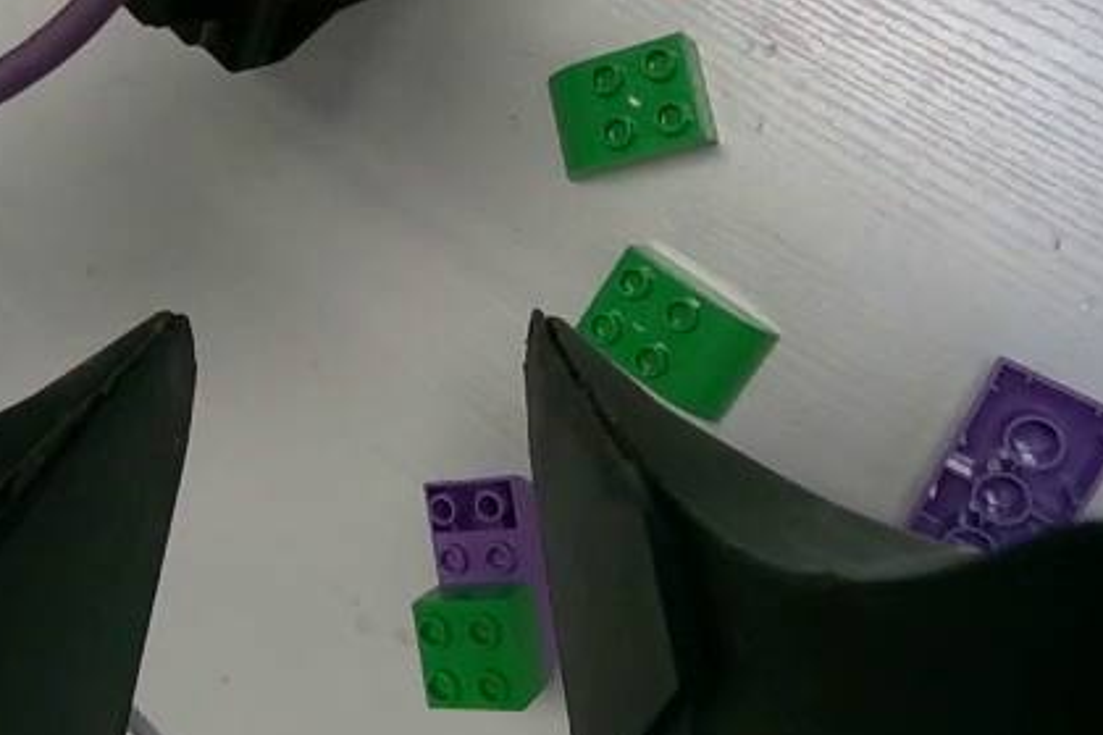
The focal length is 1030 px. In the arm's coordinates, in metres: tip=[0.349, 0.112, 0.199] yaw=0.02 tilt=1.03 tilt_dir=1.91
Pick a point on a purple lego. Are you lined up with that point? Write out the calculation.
Purple lego: pixel (1036, 444)
Going straight down, the gripper lands at: (646, 313)
Error right in the picture ≈ 0.096 m
Error up in the picture ≈ -0.030 m
Picture right, in the arm's axes = (cos(yaw), sin(yaw)) = (cos(0.02), sin(0.02)) = (1.000, 0.020)
Picture up, in the arm's axes = (-sin(yaw), cos(yaw)) = (-0.020, 1.000)
Move = error right · picture right + error up · picture up = 0.096 · (1.000, 0.020) + (-0.030) · (-0.020, 1.000) = (0.097, -0.028) m
Goal = tip + move = (0.349, 0.112) + (0.097, -0.028) = (0.446, 0.084) m
Distance to move = √(0.097² + (-0.028)²) = 0.101 m
Lined up (within 0.02 m)? 0.101 ≥ 0.02, so no
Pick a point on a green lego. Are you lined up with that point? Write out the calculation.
Green lego: pixel (631, 103)
Going straight down, the gripper lands at: (646, 313)
Error right in the picture ≈ -0.003 m
Error up in the picture ≈ 0.061 m
Picture right, in the arm's axes = (cos(yaw), sin(yaw)) = (cos(0.02), sin(0.02)) = (1.000, 0.020)
Picture up, in the arm's axes = (-sin(yaw), cos(yaw)) = (-0.020, 1.000)
Move = error right · picture right + error up · picture up = -0.003 · (1.000, 0.020) + 0.061 · (-0.020, 1.000) = (-0.004, 0.061) m
Goal = tip + move = (0.349, 0.112) + (-0.004, 0.061) = (0.345, 0.173) m
Distance to move = √((-0.004)² + 0.061²) = 0.061 m
Lined up (within 0.02 m)? 0.061 ≥ 0.02, so no
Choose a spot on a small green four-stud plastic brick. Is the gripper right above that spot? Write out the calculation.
Small green four-stud plastic brick: pixel (481, 633)
Going straight down, the gripper lands at: (646, 313)
Error right in the picture ≈ -0.044 m
Error up in the picture ≈ -0.093 m
Picture right, in the arm's axes = (cos(yaw), sin(yaw)) = (cos(0.02), sin(0.02)) = (1.000, 0.020)
Picture up, in the arm's axes = (-sin(yaw), cos(yaw)) = (-0.020, 1.000)
Move = error right · picture right + error up · picture up = -0.044 · (1.000, 0.020) + (-0.093) · (-0.020, 1.000) = (-0.042, -0.094) m
Goal = tip + move = (0.349, 0.112) + (-0.042, -0.094) = (0.307, 0.018) m
Distance to move = √((-0.042)² + (-0.094)²) = 0.103 m
Lined up (within 0.02 m)? 0.103 ≥ 0.02, so no
